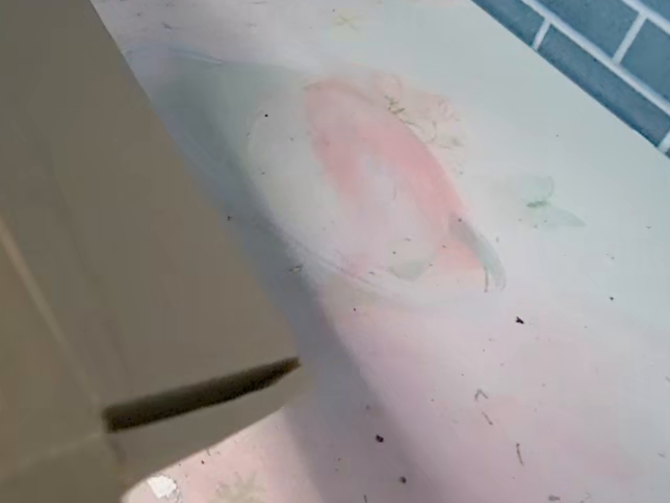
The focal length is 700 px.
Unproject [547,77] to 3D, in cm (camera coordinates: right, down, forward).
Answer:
(14.7, -11.6, 55.9)

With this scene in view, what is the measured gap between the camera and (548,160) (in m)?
0.495

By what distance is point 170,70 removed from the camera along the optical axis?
0.464 metres

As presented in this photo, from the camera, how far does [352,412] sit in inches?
13.20

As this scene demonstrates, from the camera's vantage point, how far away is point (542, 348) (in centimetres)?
39.2

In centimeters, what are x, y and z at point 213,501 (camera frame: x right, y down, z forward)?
(-5.2, 9.9, 28.8)

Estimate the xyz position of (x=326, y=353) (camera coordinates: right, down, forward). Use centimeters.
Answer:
(-0.7, 4.8, 35.2)

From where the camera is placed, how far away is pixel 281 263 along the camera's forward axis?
38.3cm

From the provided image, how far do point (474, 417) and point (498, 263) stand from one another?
0.330ft

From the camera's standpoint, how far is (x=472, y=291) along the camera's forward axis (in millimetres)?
406

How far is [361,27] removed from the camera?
0.549 meters

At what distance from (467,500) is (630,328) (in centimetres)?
15.0

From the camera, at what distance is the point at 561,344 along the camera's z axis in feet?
1.301

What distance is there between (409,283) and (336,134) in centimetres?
11.5

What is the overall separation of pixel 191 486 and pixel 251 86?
26.8cm

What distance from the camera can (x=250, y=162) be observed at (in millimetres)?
426

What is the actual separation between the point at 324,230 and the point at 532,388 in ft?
0.430
